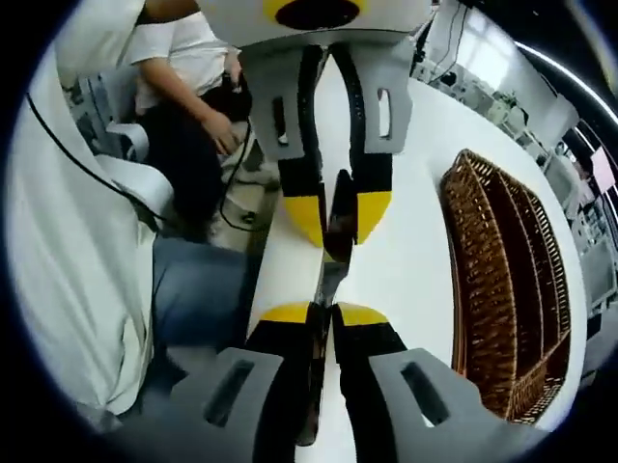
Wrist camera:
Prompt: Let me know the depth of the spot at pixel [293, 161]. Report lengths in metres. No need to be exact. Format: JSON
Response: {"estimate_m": 0.10}

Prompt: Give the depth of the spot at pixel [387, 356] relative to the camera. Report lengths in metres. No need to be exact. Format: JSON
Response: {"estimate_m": 0.06}

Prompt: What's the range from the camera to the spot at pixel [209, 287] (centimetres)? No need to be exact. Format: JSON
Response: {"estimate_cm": 26}

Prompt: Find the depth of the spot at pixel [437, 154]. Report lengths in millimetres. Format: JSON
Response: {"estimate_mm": 277}

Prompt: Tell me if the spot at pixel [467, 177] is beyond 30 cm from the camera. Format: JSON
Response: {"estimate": false}

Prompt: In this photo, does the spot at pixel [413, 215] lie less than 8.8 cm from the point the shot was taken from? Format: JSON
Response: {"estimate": false}

